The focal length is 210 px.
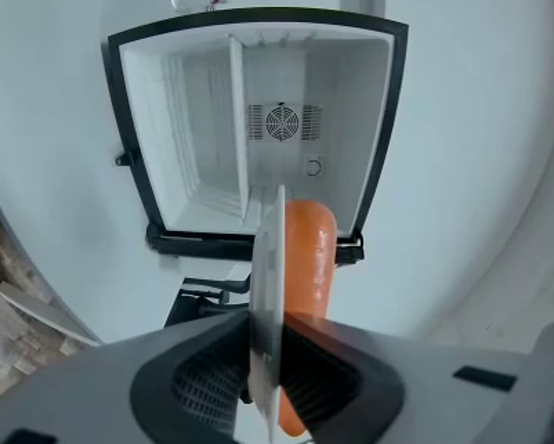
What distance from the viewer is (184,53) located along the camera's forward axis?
270 millimetres

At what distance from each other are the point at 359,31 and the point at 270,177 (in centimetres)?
32.4

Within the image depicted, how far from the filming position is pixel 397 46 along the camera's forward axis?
0.198 metres

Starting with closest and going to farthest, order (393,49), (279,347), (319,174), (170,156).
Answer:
1. (279,347)
2. (393,49)
3. (170,156)
4. (319,174)

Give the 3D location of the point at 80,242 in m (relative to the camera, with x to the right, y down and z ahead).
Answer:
(-0.265, 0.033, 0.214)

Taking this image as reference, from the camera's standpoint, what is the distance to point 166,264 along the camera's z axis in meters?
0.446

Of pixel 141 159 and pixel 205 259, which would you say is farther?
pixel 205 259

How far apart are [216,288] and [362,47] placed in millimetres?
1204

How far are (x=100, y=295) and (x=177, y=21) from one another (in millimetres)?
406

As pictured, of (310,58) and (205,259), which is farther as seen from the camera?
(205,259)

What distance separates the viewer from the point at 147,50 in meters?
0.206

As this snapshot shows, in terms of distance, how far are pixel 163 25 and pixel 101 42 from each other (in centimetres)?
10.4

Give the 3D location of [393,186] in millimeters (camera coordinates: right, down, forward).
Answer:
(407, -121, 679)

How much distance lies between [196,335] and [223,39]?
13.27 inches

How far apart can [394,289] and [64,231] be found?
1.293m

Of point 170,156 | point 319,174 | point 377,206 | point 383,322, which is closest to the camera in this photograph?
point 170,156

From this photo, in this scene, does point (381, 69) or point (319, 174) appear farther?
point (319, 174)

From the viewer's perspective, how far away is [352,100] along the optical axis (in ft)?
1.061

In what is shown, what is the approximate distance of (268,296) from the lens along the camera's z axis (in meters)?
0.101

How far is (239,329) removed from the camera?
0.100 metres

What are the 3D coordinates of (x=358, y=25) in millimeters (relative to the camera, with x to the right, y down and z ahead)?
(107, -238, 188)

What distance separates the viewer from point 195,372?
0.064 metres

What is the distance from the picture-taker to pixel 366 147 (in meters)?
0.315
